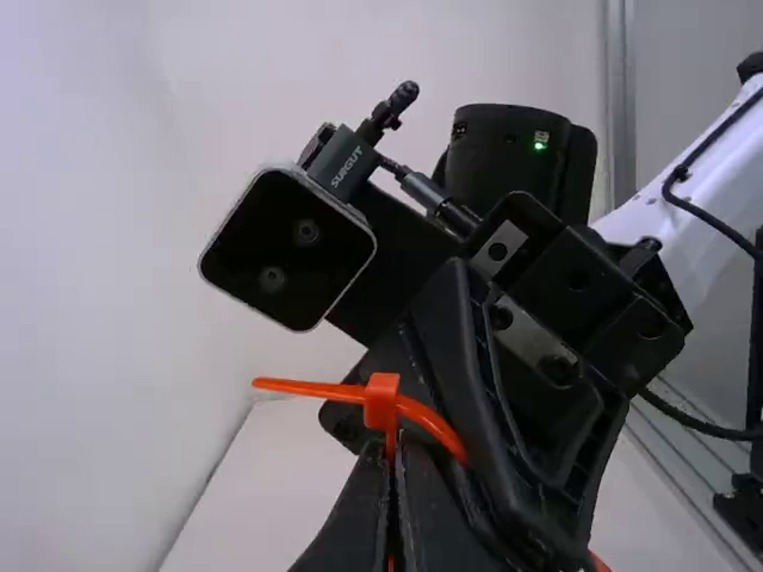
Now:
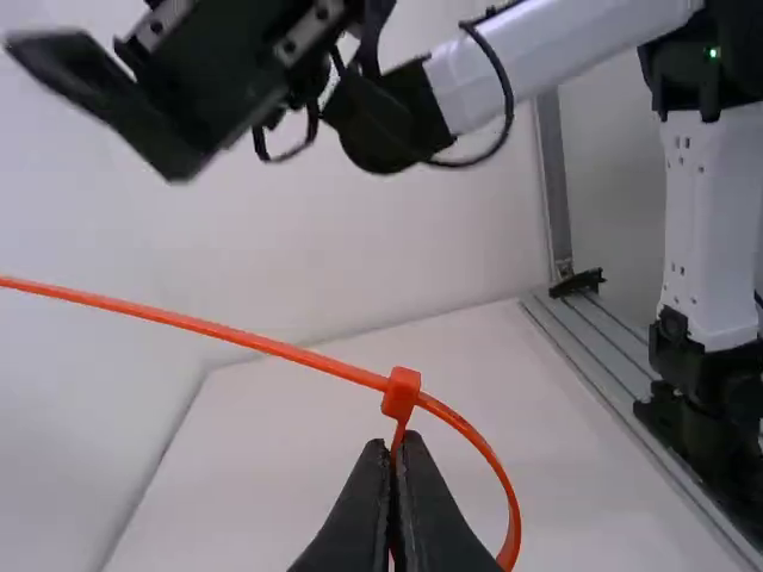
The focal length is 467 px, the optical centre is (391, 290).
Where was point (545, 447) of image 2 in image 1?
[609, 531]
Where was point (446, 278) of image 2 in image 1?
hidden
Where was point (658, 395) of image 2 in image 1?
[742, 490]
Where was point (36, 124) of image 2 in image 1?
[133, 156]
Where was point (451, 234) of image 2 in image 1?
hidden
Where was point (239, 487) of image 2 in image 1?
[280, 534]
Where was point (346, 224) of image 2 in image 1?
hidden
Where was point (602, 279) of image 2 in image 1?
hidden
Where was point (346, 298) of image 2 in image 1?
hidden
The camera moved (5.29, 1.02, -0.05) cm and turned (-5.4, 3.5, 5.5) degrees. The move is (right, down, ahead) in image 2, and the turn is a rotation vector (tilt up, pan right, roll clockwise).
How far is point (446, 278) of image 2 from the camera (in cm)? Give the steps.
In image 1: hidden, so can't triangulate
Estimated depth ~ 98.1 cm
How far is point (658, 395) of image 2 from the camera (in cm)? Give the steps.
In image 1: (742, 490)
Lens distortion: small
Without the rotation = (742, 490) rotated by (5.4, -3.5, -5.5) degrees = (704, 402)
Disparity in x = 704 - 658 = 46 px
Pixels from centre = 704 - 391 = 313 px
Depth = (focal length * move right - pixels from centre * move ahead) / disparity = (467 * 5.29 - 313 * (-0.05)) / 46 = (2470.43 - (-15.65)) / 46 = 2486.08 / 46 = 54.0 cm
